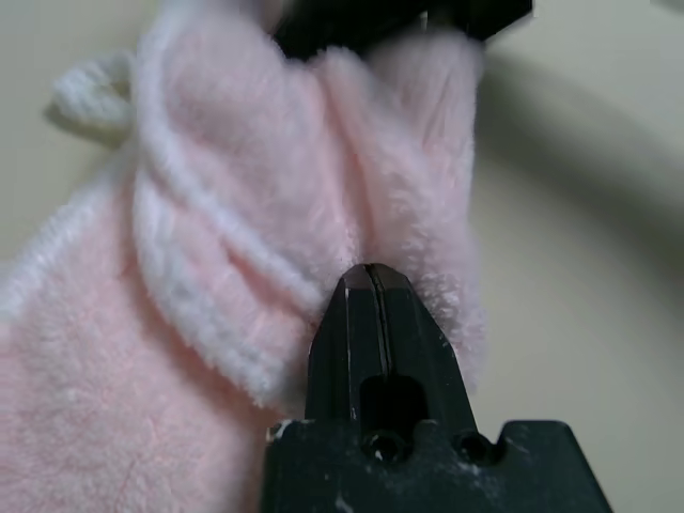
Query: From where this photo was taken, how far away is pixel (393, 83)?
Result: around 14.2cm
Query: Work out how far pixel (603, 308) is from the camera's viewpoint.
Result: around 16.0cm
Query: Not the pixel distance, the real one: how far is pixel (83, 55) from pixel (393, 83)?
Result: around 13.1cm
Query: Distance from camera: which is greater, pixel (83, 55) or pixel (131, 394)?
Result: pixel (83, 55)
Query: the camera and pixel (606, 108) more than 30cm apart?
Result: no
